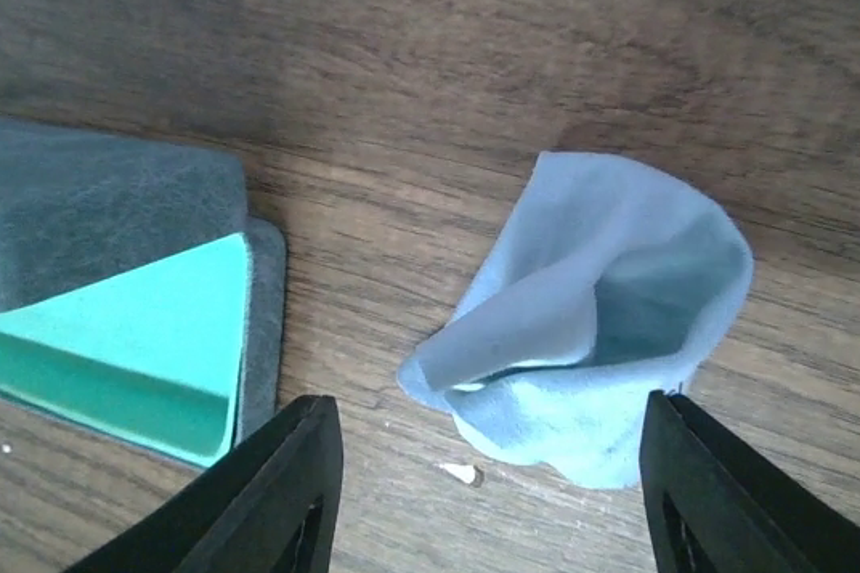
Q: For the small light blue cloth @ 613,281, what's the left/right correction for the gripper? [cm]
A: From here, 2.5 cm right.
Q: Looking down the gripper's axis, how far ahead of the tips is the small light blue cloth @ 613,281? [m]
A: Approx. 0.037 m.
